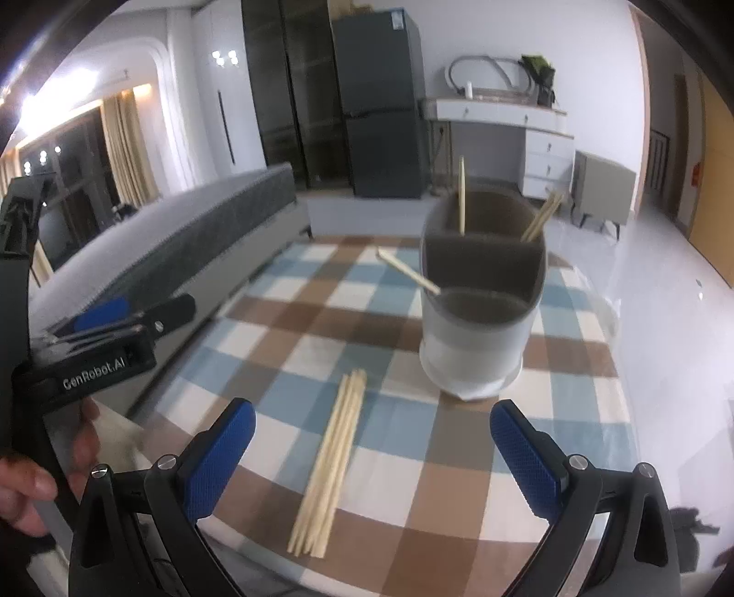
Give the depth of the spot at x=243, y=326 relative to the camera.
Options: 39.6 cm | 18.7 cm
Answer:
39.6 cm
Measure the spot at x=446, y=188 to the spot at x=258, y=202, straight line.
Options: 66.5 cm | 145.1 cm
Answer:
145.1 cm
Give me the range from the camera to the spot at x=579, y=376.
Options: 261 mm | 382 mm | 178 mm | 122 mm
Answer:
261 mm
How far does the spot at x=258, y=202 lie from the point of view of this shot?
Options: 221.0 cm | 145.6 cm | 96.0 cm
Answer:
96.0 cm
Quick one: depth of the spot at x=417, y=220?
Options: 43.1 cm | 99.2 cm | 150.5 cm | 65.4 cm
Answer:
150.5 cm
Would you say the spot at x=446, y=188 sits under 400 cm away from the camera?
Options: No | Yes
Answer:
Yes
